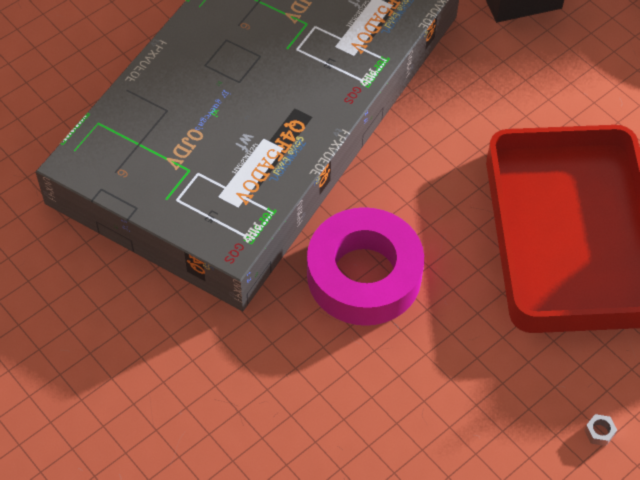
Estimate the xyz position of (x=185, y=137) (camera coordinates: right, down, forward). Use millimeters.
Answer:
(-71, -54, 704)

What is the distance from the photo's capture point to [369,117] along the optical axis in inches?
28.59

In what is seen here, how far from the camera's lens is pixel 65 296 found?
689 mm

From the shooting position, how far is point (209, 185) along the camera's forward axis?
0.69m

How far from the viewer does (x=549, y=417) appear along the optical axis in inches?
25.84

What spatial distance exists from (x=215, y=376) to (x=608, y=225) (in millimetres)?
225

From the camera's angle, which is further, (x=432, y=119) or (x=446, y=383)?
(x=432, y=119)

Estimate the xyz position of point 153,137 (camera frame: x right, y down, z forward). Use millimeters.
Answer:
(-88, -54, 704)

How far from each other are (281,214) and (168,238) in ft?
0.19

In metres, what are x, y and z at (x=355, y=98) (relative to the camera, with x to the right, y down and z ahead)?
(0.019, -0.077, 0.719)

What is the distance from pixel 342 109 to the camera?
715mm

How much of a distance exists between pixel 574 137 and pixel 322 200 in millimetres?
144

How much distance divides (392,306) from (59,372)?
170 millimetres

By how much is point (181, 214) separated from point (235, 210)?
28mm

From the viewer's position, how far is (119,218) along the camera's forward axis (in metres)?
0.68

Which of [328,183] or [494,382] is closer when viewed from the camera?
[494,382]

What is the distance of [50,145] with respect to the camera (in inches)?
29.12

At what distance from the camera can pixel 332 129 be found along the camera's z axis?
2.323 ft

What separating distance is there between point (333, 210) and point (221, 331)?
0.09 meters

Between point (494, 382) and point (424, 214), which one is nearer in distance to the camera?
point (494, 382)

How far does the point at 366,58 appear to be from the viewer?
2.409 feet
